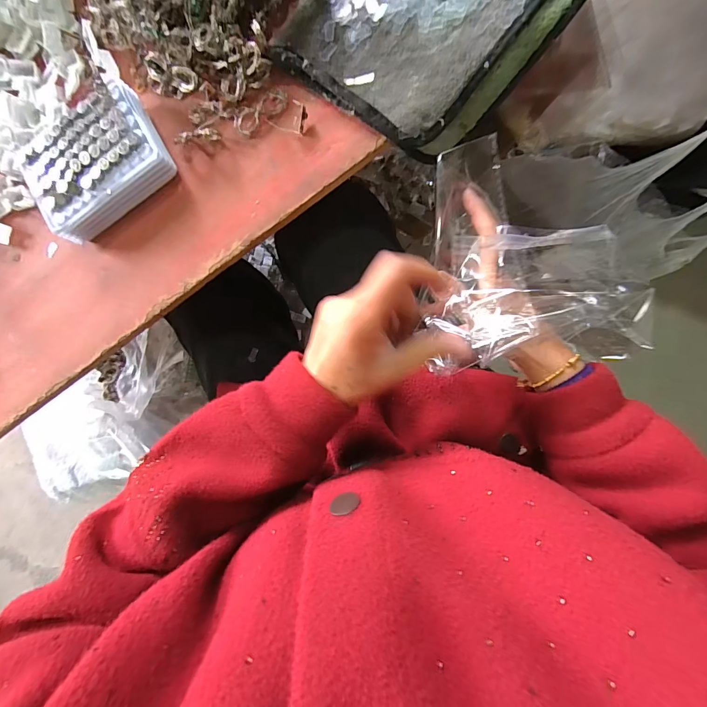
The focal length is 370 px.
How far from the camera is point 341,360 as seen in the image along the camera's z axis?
242 millimetres

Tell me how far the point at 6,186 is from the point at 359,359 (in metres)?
0.44

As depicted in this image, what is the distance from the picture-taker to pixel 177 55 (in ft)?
1.08

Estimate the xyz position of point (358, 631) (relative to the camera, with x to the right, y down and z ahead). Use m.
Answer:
(0.002, 0.116, 0.154)

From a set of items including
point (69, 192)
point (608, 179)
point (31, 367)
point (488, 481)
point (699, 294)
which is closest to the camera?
point (488, 481)

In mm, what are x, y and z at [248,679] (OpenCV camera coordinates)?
(-42, 130, 147)

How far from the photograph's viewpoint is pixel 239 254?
349mm

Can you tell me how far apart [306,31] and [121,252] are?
0.876 feet

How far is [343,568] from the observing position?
0.18m

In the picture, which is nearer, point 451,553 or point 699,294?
point 451,553

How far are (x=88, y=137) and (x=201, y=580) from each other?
0.38 m

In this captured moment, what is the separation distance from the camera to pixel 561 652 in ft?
0.53

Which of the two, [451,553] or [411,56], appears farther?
[411,56]

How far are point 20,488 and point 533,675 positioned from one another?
4.610ft

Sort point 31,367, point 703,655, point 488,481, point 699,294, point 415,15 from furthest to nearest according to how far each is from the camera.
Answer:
point 699,294 > point 31,367 > point 415,15 > point 488,481 > point 703,655

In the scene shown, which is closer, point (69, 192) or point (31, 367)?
point (69, 192)

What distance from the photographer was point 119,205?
345mm

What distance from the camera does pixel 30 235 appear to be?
1.293 feet

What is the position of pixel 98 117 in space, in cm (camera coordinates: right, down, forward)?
(-23.1, -21.4, 33.3)

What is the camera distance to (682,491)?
247 millimetres

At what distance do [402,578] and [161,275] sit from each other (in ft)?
1.12

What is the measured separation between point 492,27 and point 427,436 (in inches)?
13.58

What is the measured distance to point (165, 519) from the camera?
23.9cm
